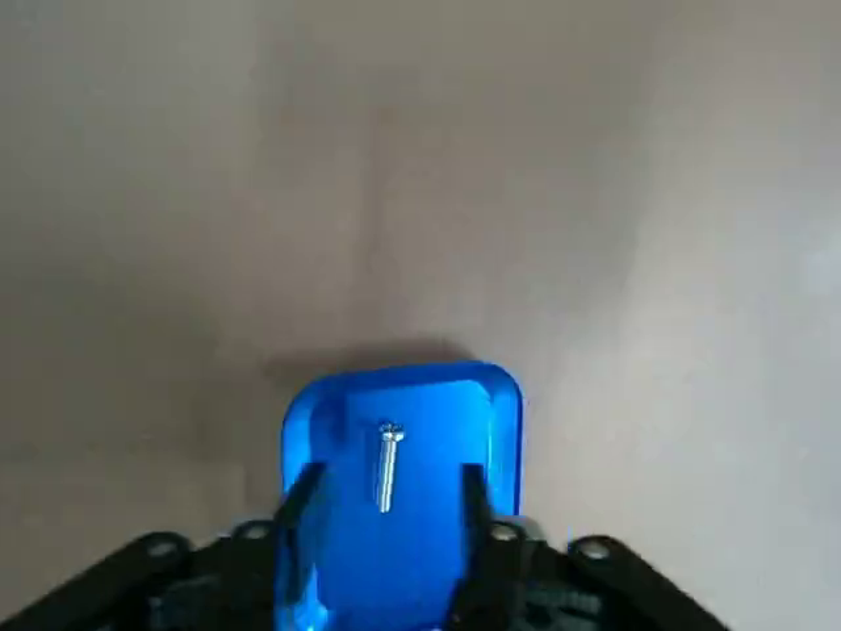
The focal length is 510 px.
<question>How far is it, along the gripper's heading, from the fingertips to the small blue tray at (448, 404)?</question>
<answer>34 mm from the fingertips.</answer>
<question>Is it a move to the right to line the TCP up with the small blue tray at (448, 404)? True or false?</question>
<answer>true</answer>
